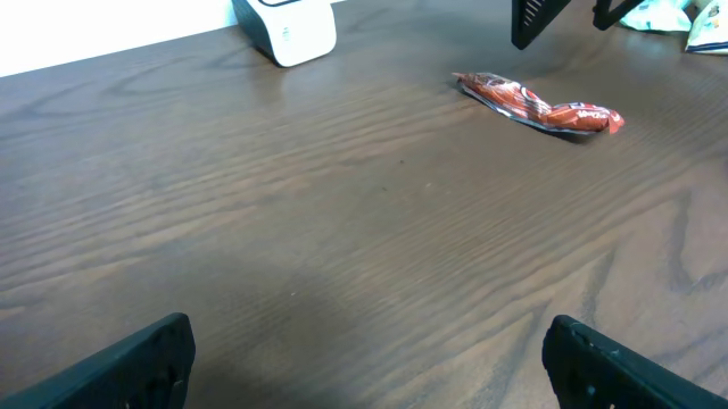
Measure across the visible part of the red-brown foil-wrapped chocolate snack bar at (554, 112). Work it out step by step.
True size ≈ 16.4 cm
Edges: (458, 83), (615, 131)
Size in the image = sqrt((615 - 458)^2 + (131 - 83)^2) = 164 px
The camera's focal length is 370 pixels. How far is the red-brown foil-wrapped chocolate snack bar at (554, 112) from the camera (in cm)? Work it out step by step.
Depth = focal length * true size / size in the image = 370 * 16.4 / 164 = 37.0 cm
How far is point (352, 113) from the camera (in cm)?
38.5
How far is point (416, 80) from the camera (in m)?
0.433
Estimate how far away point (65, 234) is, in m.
0.272
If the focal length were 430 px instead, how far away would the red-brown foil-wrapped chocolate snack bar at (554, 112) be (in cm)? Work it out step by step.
Depth = focal length * true size / size in the image = 430 * 16.4 / 164 = 43.0 cm
